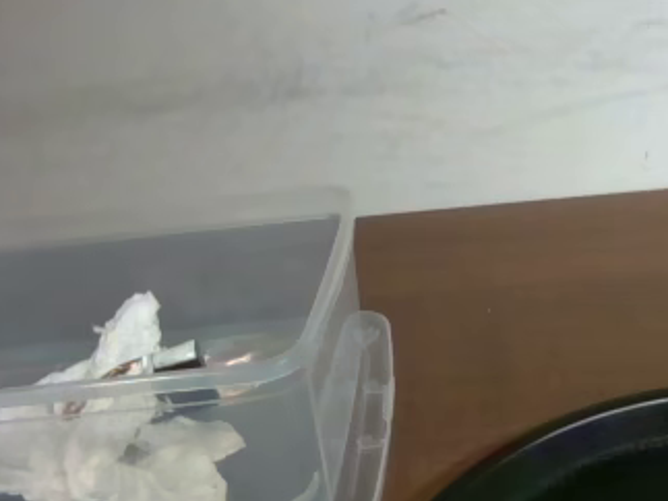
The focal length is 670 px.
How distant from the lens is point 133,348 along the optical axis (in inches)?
16.19

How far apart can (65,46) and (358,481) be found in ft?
1.476

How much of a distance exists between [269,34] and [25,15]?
192 mm

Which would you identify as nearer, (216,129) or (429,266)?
(429,266)

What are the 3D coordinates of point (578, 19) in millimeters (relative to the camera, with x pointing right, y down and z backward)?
(194, -184, -522)

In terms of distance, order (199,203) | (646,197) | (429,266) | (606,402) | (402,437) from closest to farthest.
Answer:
(606,402), (402,437), (429,266), (646,197), (199,203)

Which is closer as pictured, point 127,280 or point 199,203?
point 127,280

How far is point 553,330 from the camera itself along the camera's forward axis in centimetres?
41.5

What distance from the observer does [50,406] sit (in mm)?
283

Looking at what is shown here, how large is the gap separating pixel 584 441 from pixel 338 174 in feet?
1.200

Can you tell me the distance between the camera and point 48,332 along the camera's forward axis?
49.8 cm

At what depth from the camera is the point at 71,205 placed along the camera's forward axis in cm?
66.9

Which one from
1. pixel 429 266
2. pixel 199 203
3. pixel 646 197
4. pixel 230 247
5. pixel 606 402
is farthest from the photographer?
pixel 199 203

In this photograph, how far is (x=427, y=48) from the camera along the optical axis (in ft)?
1.811

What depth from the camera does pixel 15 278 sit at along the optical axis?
47.8 cm

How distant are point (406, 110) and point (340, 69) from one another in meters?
0.063

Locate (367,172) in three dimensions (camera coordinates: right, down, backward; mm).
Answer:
(32, -68, -609)

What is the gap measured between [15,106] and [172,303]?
0.898 ft

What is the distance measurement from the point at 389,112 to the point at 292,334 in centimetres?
22.4

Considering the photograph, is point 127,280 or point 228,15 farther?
point 228,15

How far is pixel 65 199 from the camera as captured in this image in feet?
2.186

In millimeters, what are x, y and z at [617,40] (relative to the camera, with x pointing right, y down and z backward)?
(228, -170, -524)

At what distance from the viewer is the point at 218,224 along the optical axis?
0.447 metres
